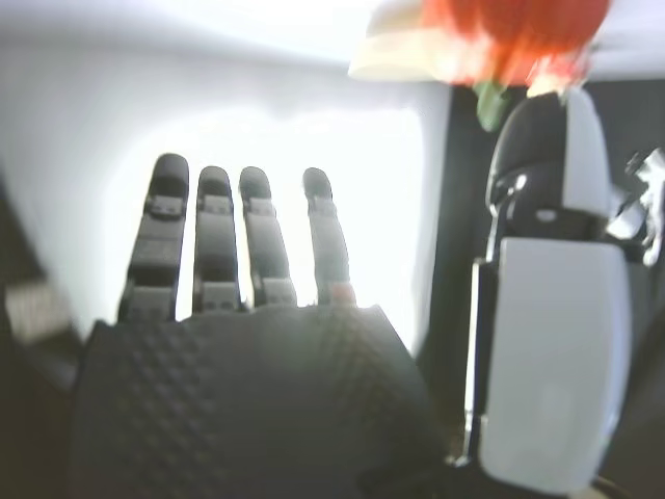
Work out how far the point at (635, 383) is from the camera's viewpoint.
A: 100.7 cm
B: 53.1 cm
B
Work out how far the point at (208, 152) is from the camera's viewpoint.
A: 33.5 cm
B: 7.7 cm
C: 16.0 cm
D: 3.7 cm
A
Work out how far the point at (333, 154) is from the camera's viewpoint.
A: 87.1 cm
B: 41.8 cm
B
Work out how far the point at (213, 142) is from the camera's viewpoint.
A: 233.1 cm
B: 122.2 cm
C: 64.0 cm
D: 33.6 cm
D
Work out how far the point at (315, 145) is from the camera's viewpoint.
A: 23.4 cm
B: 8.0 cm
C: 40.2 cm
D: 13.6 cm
C
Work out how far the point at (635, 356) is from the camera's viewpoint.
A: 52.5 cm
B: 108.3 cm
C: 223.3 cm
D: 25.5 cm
A
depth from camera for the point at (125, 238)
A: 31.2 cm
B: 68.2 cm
A
